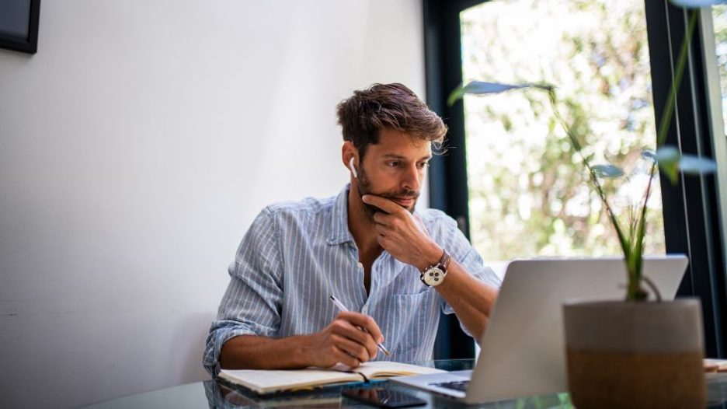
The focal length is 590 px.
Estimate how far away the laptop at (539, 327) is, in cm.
73.1
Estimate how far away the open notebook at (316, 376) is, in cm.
100.1
